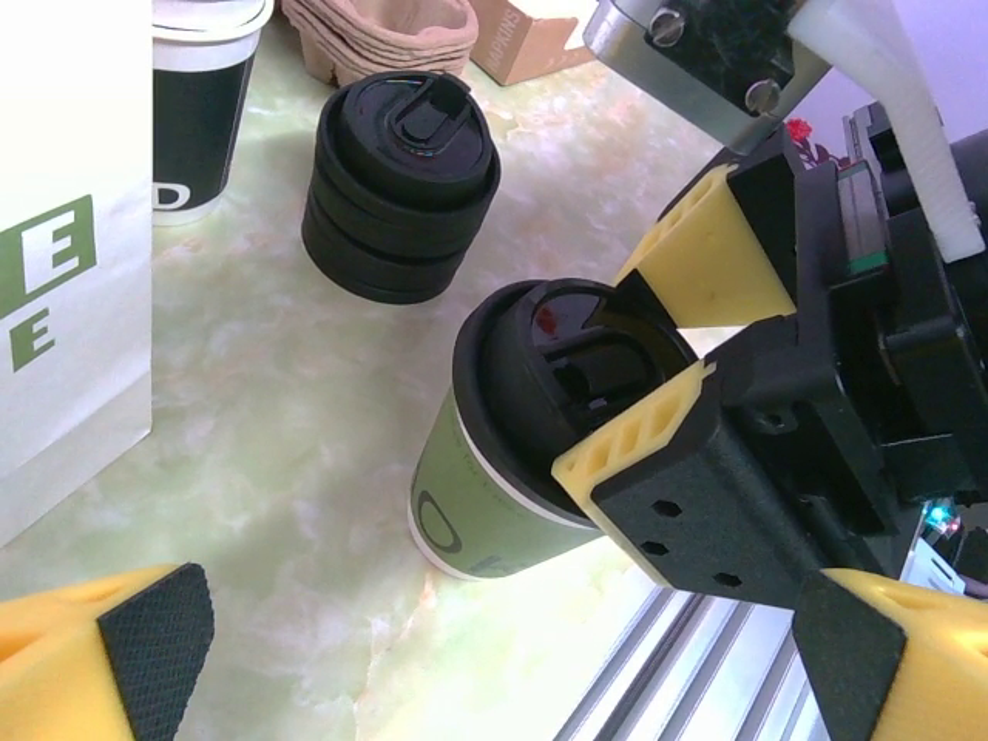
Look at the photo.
(1) Is the bag near 64,232 on the left or right of the gripper as seen in the photo?
Solution: left
(2) Robot self-check: advance 0.09 m in gripper direction; still short of the bag near 64,232?
Solution: no
(3) gripper axis vs the coffee near 473,502: inside 0.025 m?
Solution: no
